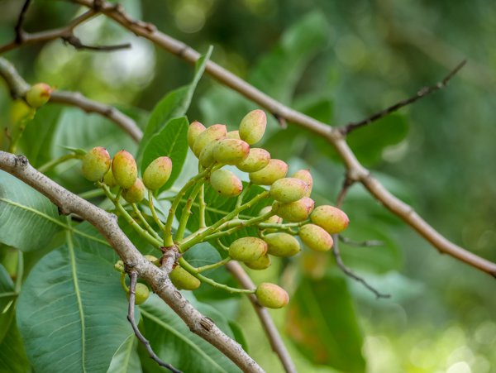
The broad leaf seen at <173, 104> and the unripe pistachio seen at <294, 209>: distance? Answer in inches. 5.0
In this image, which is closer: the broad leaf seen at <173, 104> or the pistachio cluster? pistachio cluster
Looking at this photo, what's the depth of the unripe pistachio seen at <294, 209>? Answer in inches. 19.4
